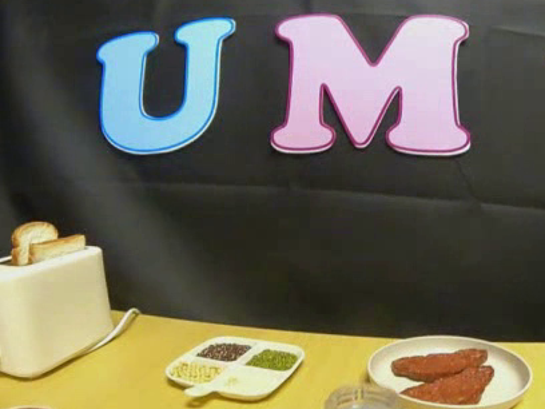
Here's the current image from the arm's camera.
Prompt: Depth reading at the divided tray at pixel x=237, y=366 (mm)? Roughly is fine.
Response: approx. 499 millimeters

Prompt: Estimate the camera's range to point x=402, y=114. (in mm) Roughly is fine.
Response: approx. 703 millimeters

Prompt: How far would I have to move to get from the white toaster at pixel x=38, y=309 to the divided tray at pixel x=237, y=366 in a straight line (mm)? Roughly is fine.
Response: approx. 276 millimeters

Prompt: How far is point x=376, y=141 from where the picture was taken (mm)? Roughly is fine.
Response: approx. 715 millimeters

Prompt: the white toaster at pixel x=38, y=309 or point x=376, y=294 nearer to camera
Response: the white toaster at pixel x=38, y=309

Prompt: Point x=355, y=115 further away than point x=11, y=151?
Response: nope

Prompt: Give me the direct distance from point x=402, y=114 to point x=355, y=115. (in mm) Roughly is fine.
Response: approx. 79 millimeters

